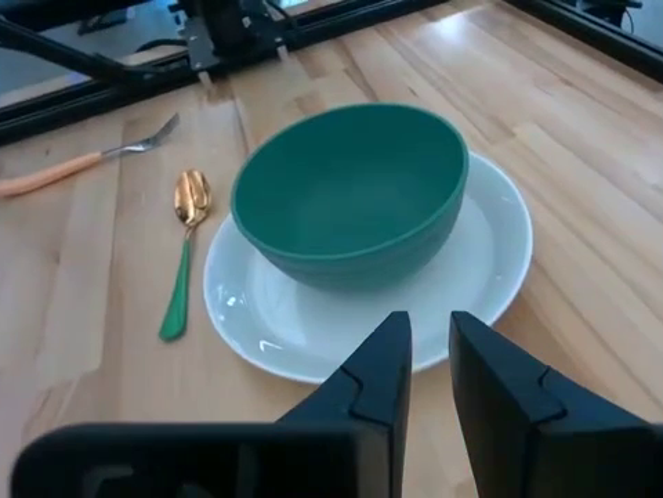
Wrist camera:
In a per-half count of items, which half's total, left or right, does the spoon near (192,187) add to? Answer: left
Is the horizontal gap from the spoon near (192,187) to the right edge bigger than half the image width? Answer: yes
